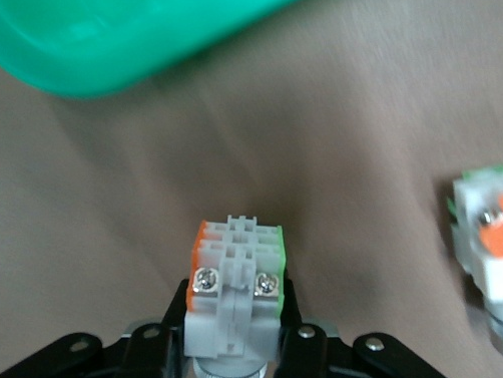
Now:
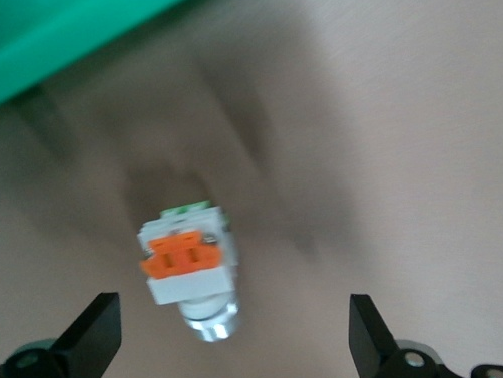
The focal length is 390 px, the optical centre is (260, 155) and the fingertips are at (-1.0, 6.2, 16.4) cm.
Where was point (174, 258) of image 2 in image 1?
out of view
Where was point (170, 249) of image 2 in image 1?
out of view
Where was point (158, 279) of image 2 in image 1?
[499, 258]
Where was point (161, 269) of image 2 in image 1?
out of view
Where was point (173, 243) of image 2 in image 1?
out of view
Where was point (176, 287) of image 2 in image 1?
out of view
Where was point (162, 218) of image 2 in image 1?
[474, 177]
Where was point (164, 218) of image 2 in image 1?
[478, 176]
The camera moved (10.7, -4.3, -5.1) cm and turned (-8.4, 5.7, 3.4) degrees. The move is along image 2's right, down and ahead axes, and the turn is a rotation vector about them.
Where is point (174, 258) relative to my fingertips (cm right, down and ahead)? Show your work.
Same point in image 1: out of view, so can't triangulate
Depth ≈ 16.7 cm
Right of the camera = (x - centre x) * depth / focal length = (174 - 260) * 16.7 / 390 = -3.7 cm
Down from the camera = (y - centre y) * depth / focal length = (258 - 155) * 16.7 / 390 = 4.4 cm
From the fingertips = (right, down, depth) - fingertips = (-3.7, 4.4, 16.7) - (-1.0, 6.2, 16.4) = (-2.7, -1.8, 0.3) cm
Between the fingers? no
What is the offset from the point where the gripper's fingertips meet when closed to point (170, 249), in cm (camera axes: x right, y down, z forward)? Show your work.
Same point in image 1: out of view, so can't triangulate
Depth ≈ 16.5 cm
Right of the camera = (x - centre x) * depth / focal length = (170 - 260) * 16.5 / 390 = -3.8 cm
Down from the camera = (y - centre y) * depth / focal length = (249 - 155) * 16.5 / 390 = 4.0 cm
From the fingertips = (right, down, depth) - fingertips = (-3.8, 4.0, 16.5) - (-1.0, 6.2, 16.4) = (-2.8, -2.2, 0.1) cm
Between the fingers? no
